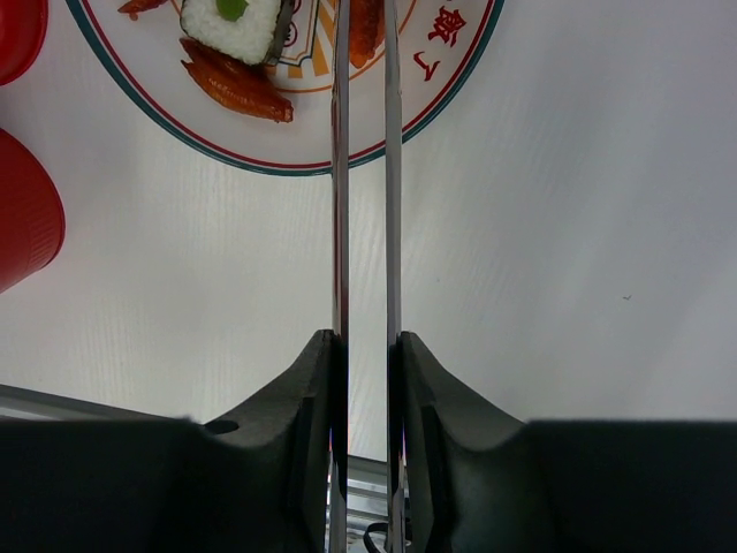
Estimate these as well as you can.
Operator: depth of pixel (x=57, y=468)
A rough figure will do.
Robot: 3 centimetres
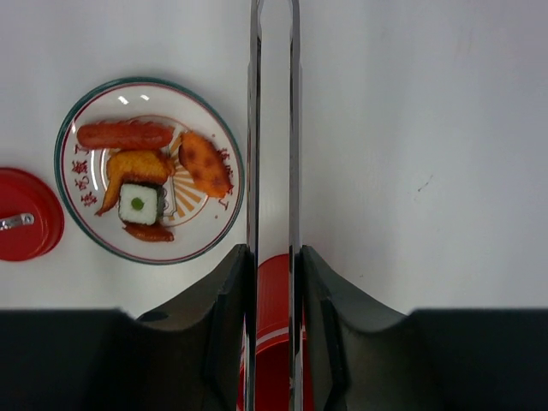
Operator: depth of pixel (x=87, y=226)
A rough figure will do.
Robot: 37 centimetres
